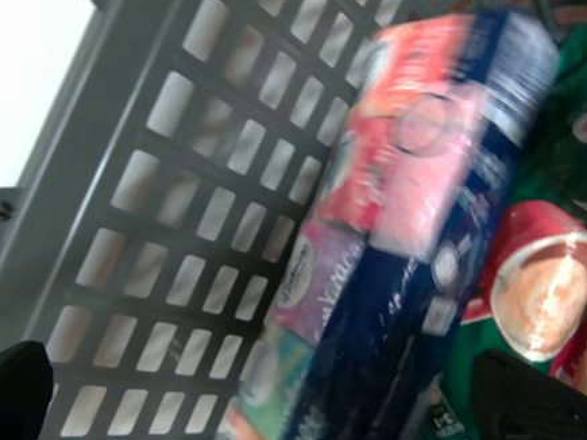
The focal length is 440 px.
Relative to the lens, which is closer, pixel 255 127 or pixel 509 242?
pixel 509 242

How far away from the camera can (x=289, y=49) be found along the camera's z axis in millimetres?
217

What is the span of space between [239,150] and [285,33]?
62mm

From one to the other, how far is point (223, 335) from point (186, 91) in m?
0.13

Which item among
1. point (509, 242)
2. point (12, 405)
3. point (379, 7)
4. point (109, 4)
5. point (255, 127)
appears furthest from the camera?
point (379, 7)

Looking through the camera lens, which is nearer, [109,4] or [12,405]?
[12,405]

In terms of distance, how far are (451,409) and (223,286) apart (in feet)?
0.41

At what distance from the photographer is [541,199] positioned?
0.20 meters

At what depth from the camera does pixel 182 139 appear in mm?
196

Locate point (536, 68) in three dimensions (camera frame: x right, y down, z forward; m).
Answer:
(0.093, -0.059, 0.174)

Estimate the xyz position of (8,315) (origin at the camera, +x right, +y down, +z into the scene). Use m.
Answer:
(-0.113, 0.038, 0.165)

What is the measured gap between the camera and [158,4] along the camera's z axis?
0.17 meters

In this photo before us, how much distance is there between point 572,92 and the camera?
209mm

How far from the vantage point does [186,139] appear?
19.8 cm

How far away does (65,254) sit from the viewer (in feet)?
0.57

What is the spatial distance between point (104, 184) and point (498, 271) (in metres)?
0.17

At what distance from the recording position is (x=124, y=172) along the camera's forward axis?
183 millimetres

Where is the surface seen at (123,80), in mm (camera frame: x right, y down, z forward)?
(-69, -57, 172)

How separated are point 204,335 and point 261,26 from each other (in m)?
0.16

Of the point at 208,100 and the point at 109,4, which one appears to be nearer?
the point at 109,4

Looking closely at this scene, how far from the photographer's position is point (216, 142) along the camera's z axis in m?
0.21

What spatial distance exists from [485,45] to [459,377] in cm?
14.1

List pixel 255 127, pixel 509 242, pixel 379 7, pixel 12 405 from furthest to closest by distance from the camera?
1. pixel 379 7
2. pixel 255 127
3. pixel 509 242
4. pixel 12 405
